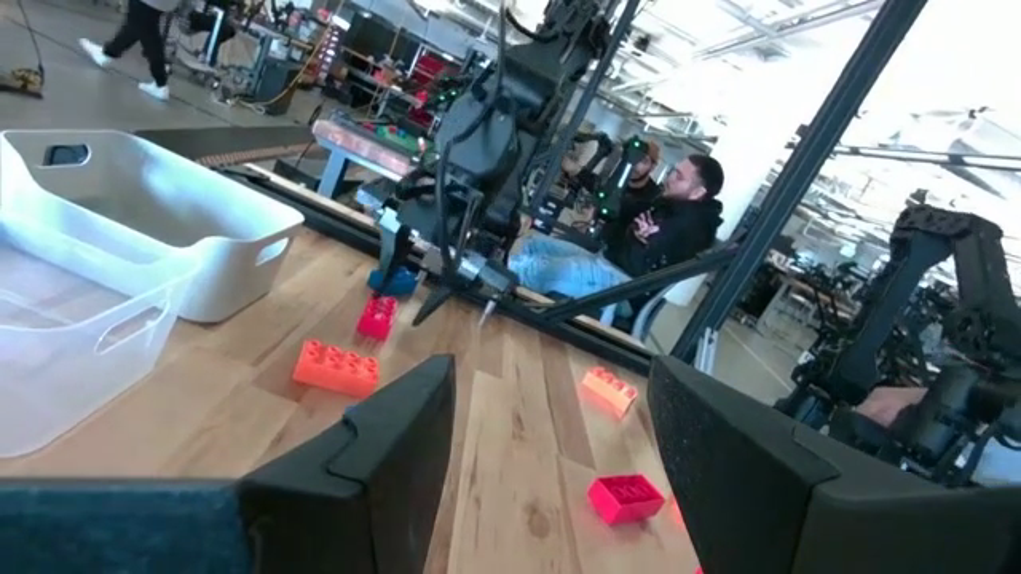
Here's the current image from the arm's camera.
Query: what move in the camera's directions, left/right, up/down and forward/back, gets the red block seen at x=626, y=499 to where the orange block seen at x=331, y=369 is? I need it in mm.
Result: Left: 239 millimetres, up: 110 millimetres, back: 14 millimetres
Query: From what you can see, is the red block seen at x=626, y=499 narrow enough to fit between fingers opened to 20 millimetres? (Y/N)
Result: N
Query: Can you confirm whether the orange block seen at x=331, y=369 is narrower than 15 millimetres? (Y/N)
Result: N
